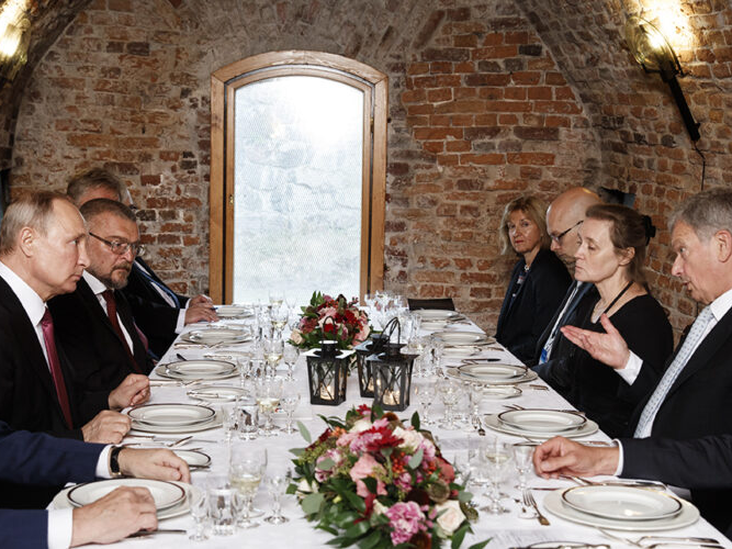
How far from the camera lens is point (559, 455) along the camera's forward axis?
2.40 metres

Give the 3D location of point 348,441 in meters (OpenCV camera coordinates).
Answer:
(-0.03, 0.33, 1.90)

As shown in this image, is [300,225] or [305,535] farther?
[300,225]

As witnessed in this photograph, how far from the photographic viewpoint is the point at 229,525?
201 cm

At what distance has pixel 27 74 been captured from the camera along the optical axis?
6.58 m

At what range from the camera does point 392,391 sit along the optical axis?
3017 millimetres

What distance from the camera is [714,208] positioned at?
2.86m

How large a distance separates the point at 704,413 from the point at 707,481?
1.17 ft

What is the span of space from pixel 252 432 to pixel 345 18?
4665 mm

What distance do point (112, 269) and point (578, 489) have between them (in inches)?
97.1

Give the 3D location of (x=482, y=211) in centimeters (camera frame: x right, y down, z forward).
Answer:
(85, -46, 702)

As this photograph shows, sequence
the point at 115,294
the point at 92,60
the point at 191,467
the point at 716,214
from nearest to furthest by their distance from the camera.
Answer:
the point at 191,467 < the point at 716,214 < the point at 115,294 < the point at 92,60

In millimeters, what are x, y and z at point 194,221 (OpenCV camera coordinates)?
(-1236, -384, 6930)

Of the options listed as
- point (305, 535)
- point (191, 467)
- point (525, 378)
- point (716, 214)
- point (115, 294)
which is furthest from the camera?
point (115, 294)

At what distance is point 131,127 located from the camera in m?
6.78

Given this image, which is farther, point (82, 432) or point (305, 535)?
point (82, 432)

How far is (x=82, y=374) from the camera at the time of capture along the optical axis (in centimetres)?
367

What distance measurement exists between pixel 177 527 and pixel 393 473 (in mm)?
513

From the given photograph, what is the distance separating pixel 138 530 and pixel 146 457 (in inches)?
13.6

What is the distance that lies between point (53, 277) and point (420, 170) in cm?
426

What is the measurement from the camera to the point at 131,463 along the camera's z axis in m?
2.32

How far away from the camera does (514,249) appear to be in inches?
222

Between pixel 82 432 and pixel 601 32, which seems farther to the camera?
pixel 601 32
